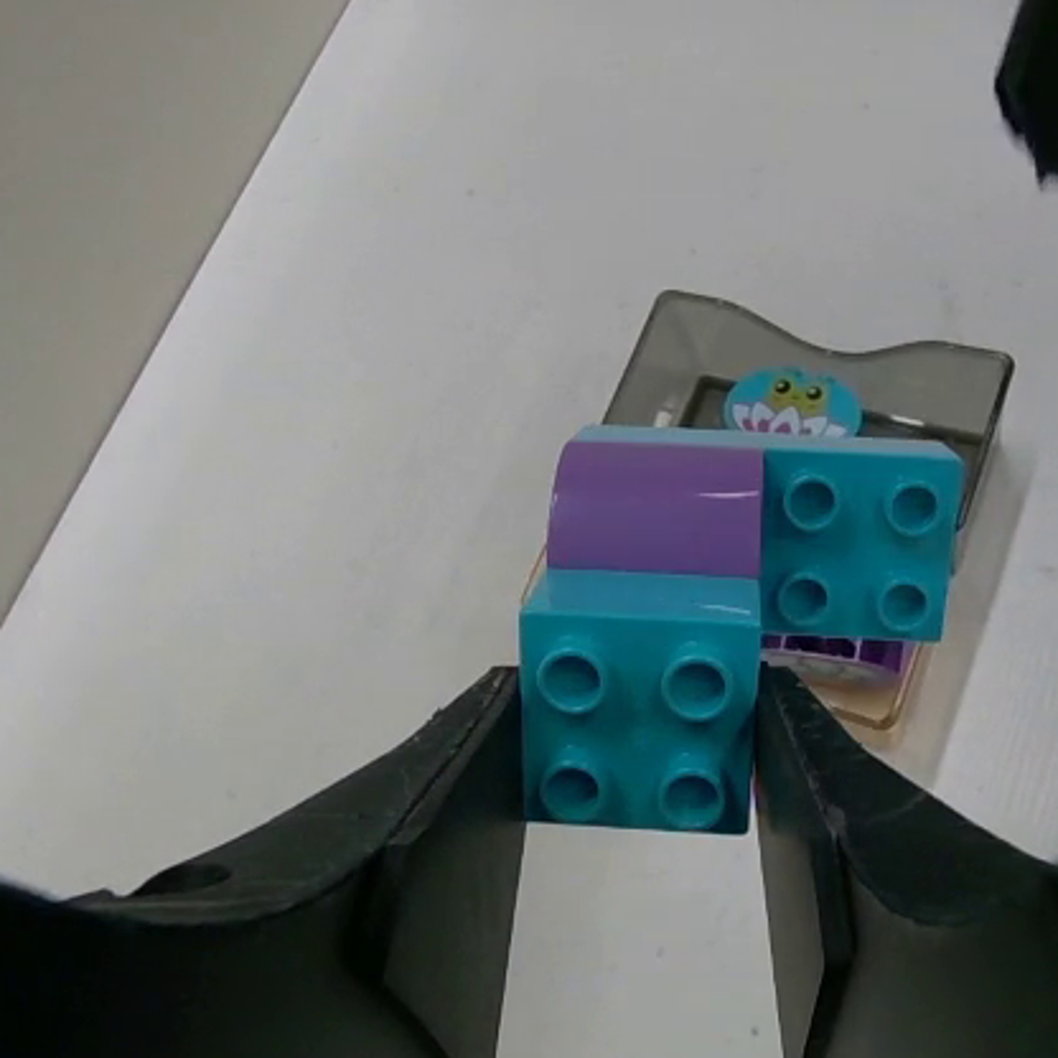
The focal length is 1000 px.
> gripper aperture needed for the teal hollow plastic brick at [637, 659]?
Close to 0.030 m.
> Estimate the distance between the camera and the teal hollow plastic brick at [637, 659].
Approximately 0.129 m.
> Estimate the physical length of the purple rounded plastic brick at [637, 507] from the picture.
around 0.031 m
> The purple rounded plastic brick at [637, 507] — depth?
About 0.148 m from the camera.
